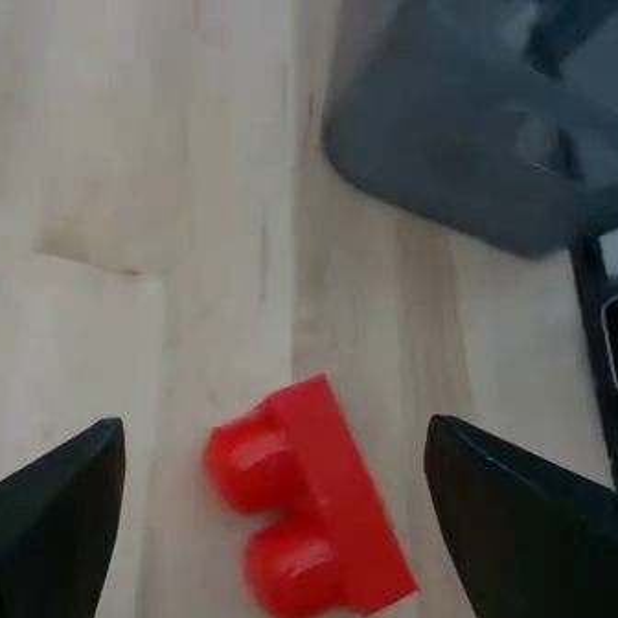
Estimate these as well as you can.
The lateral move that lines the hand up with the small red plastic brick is 0.2 inches right.
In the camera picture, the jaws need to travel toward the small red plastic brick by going down.
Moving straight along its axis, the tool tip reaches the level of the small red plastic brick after 1.7 inches.
